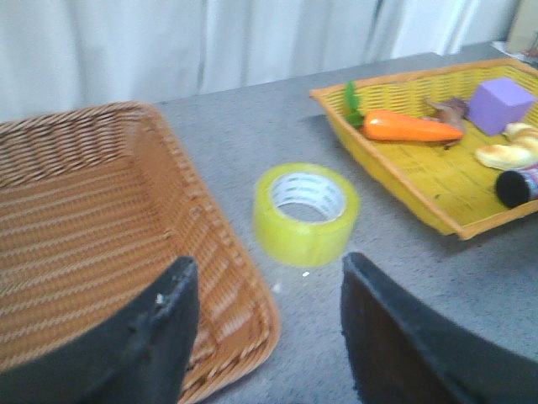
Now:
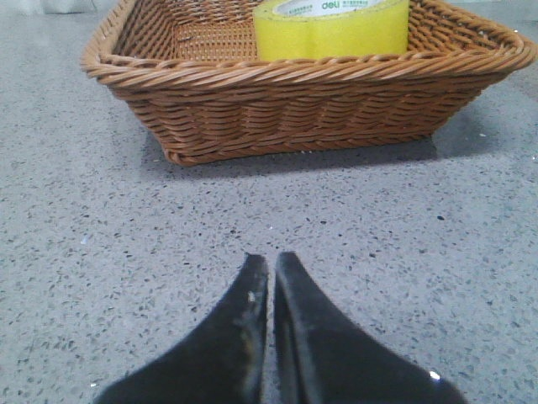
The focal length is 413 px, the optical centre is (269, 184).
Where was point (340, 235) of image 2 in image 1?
out of view
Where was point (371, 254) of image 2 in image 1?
out of view
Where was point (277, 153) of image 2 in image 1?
out of view
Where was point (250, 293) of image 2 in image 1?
on the gripper
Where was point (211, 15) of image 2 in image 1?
out of view
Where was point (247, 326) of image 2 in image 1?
on the gripper
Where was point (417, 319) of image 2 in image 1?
out of view
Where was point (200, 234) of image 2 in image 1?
out of view
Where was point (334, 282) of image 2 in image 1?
out of view
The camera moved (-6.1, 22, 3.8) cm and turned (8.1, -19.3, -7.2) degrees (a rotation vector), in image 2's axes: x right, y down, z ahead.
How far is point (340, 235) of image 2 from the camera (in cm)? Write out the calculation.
Match in image 1: out of view, so can't triangulate
Estimated depth: about 19.8 cm
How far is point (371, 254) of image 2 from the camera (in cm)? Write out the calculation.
Match in image 1: out of view, so can't triangulate
Estimated depth: about 18.8 cm
